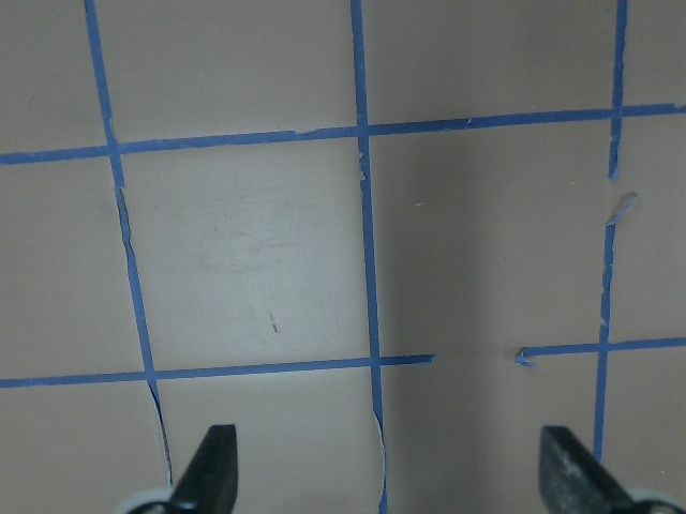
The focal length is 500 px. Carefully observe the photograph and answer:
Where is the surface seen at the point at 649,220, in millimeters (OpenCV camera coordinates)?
(301, -39, 493)

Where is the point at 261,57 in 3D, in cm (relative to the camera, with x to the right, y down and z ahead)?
(-7.8, -18.6, 45.7)

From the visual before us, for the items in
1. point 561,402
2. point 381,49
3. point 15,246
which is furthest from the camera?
point 561,402

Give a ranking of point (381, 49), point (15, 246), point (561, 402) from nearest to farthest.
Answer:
point (381, 49) < point (15, 246) < point (561, 402)

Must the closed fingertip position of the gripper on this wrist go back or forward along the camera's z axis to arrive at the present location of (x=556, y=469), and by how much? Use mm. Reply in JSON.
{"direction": "back", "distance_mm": 27}

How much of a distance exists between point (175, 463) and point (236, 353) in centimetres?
15.1

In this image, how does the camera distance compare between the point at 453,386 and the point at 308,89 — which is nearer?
the point at 308,89

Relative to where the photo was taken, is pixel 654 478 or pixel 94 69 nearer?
pixel 94 69

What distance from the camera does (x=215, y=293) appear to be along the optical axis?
20.04 inches

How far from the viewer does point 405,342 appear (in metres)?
0.521

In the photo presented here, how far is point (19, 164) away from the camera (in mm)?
479

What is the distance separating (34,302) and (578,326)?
1.847 ft

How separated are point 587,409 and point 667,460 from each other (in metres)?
0.117

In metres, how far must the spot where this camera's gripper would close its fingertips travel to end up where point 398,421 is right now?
0.403

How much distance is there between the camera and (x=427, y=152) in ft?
1.566

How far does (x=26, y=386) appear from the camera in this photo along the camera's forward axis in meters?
0.532

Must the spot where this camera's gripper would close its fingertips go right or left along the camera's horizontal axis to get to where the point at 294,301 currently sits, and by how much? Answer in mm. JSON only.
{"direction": "left", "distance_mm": 65}

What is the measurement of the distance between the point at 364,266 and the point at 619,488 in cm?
39.5

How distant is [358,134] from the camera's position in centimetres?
47.3

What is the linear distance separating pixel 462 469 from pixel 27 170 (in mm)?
549

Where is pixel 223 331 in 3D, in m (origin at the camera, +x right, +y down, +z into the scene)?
(-0.127, 0.076, 0.518)

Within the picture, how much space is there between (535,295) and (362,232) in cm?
18.9

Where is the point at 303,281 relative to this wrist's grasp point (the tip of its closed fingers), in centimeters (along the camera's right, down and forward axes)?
(-5.5, -3.5, 34.6)

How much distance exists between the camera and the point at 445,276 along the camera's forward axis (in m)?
0.505

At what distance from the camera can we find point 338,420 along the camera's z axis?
0.542 meters

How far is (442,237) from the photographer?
1.628 feet
